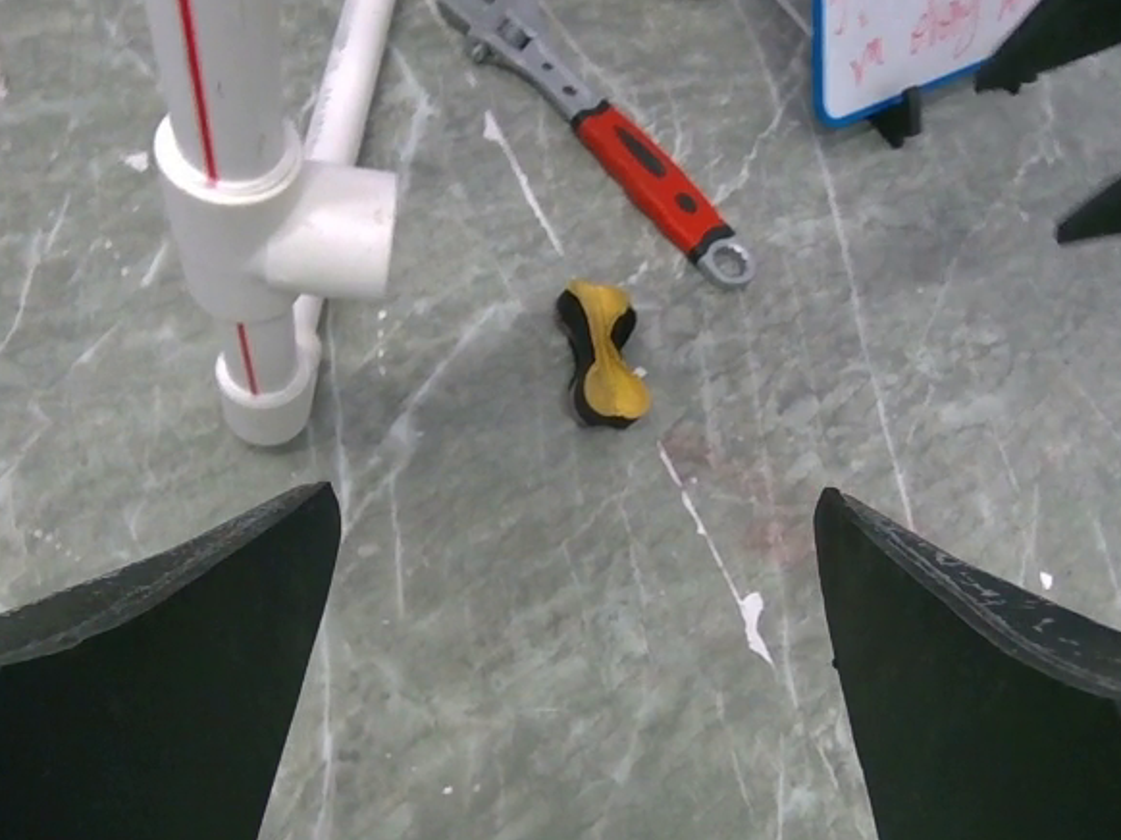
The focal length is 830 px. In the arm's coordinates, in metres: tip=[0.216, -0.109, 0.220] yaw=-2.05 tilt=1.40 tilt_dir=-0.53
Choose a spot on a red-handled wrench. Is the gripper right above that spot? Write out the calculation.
Red-handled wrench: pixel (488, 4)
Where the gripper would land: (435, 700)
Offset right in the picture ≈ -0.017 m, after correcting for the viewing angle (in raw pixels, the point is right of the landing spot)
Offset up in the picture ≈ 0.383 m
Picture right, in the arm's axes = (cos(yaw), sin(yaw)) = (cos(-2.05), sin(-2.05)) = (-0.461, -0.887)
Picture up, in the arm's axes = (-sin(yaw), cos(yaw)) = (0.887, -0.461)
Move = offset right × picture right + offset up × picture up = -0.017 × (-0.461, -0.887) + 0.383 × (0.887, -0.461) = (0.348, -0.161) m
Goal = tip + move = (0.216, -0.109) + (0.348, -0.161) = (0.564, -0.270) m
Distance to move = √(0.348² + (-0.161)²) = 0.383 m
Lined up (within 0.02 m)? 0.383 ≥ 0.02, so no
